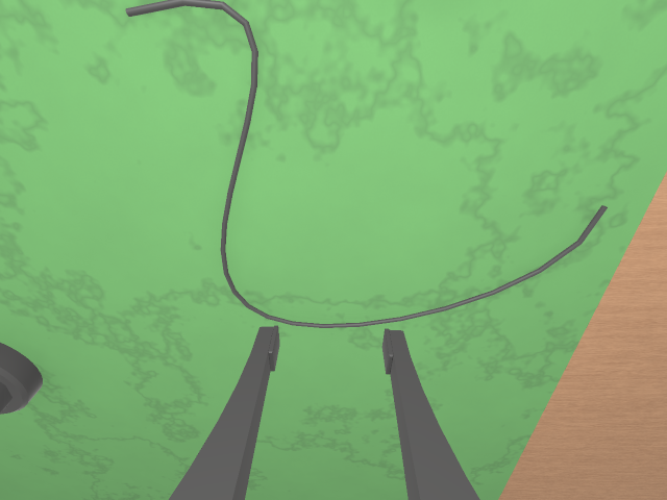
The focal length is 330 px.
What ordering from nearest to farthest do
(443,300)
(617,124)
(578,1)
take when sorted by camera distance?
(578,1) < (617,124) < (443,300)

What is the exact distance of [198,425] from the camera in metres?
0.35

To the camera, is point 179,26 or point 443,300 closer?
point 179,26

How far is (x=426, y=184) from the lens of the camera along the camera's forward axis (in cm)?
19.8

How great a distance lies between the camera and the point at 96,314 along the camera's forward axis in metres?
0.27

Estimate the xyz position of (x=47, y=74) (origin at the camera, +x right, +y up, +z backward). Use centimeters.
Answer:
(-14.6, 9.0, -17.1)

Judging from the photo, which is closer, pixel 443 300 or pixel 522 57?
pixel 522 57

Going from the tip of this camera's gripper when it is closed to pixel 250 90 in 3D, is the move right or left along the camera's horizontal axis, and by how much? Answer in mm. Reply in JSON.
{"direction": "left", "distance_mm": 41}

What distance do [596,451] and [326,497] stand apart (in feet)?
7.75

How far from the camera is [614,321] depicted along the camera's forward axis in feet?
4.61

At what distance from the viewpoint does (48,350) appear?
0.29 m

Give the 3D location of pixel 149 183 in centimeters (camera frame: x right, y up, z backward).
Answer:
(-11.1, 4.0, -20.3)

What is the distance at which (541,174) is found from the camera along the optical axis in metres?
0.19

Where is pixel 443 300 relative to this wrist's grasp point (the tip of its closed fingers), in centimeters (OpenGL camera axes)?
(8.2, 0.1, -9.7)

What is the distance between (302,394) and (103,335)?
17.8 centimetres

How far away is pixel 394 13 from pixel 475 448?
403mm

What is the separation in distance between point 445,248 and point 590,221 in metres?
0.09

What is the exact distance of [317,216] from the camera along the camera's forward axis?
0.21 m

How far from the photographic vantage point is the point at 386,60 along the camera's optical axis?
0.16 metres

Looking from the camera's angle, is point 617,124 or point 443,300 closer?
point 617,124

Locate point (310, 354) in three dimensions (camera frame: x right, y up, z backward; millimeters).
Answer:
(-20, -89, -284)

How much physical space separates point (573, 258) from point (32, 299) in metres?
0.40

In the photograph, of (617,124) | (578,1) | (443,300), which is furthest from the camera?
(443,300)

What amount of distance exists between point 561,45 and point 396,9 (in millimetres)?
80

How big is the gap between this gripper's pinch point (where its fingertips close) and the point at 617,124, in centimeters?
18.5

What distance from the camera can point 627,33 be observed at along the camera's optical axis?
15.5cm
